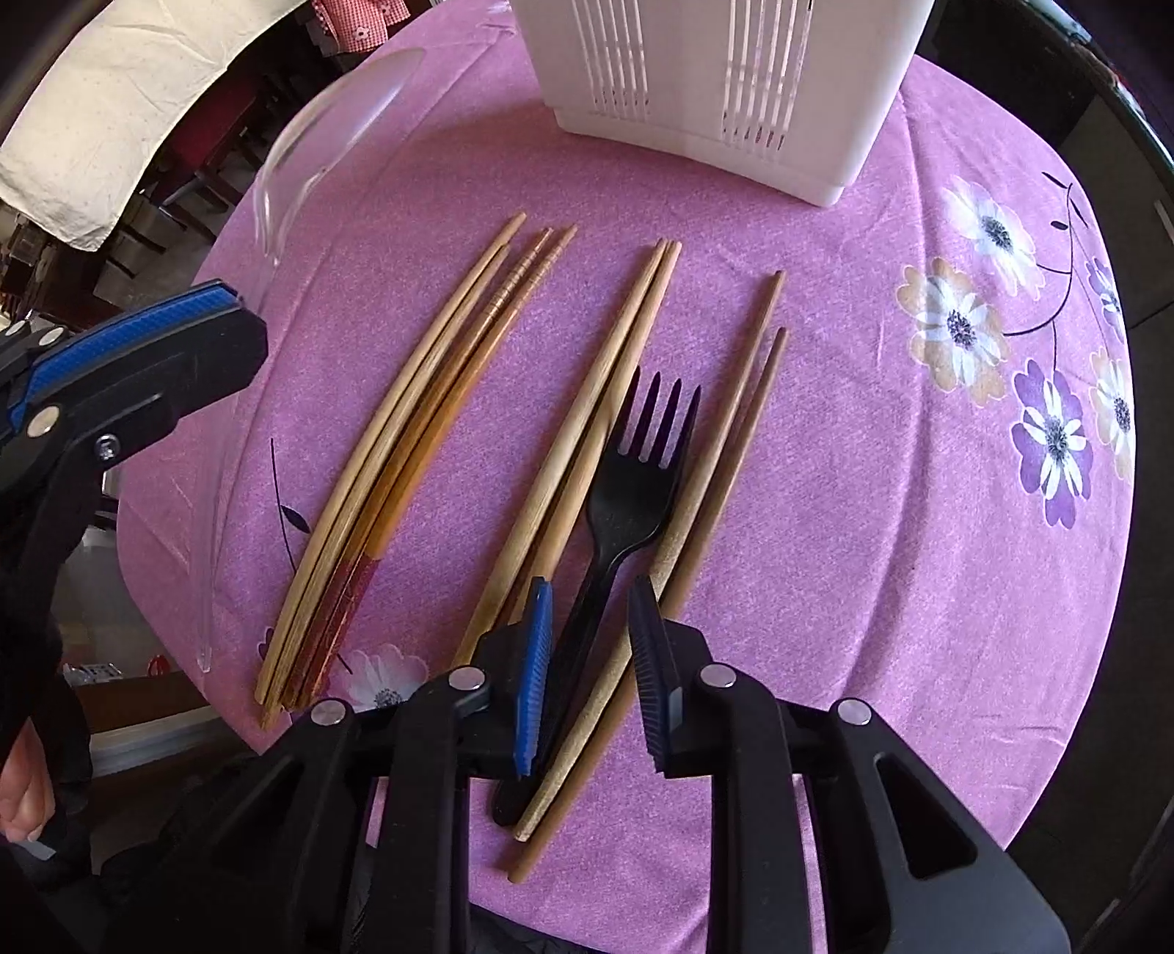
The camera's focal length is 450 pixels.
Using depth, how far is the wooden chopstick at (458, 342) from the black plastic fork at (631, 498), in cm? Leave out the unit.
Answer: 8.5
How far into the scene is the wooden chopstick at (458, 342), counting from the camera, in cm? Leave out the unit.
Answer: 15.7
